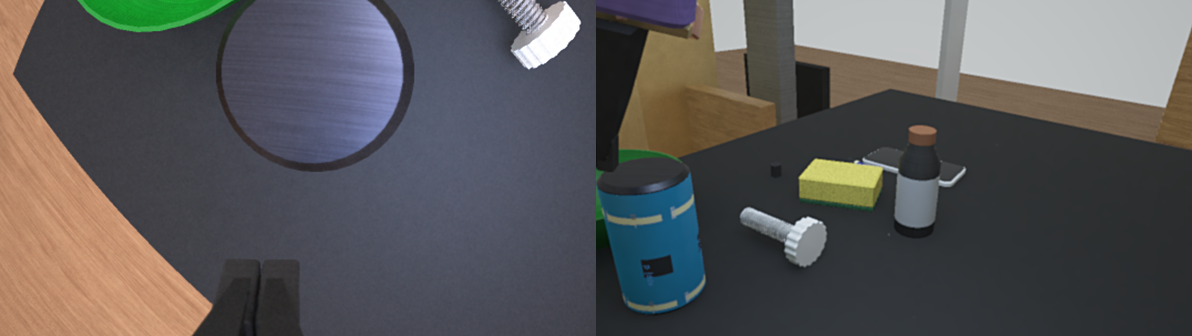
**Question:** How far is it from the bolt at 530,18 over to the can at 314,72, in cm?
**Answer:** around 14.9 centimeters

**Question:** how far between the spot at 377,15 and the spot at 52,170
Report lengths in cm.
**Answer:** around 157.1 centimeters

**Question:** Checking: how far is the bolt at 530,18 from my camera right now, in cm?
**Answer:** around 15.9 centimeters

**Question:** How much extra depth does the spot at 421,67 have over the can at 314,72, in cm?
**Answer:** around 10.4 centimeters

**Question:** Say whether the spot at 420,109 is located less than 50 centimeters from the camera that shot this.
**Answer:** yes

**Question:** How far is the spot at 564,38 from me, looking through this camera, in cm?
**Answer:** around 14.4 centimeters

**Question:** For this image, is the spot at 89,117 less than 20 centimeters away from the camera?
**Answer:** no

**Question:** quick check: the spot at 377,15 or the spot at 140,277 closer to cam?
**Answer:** the spot at 377,15

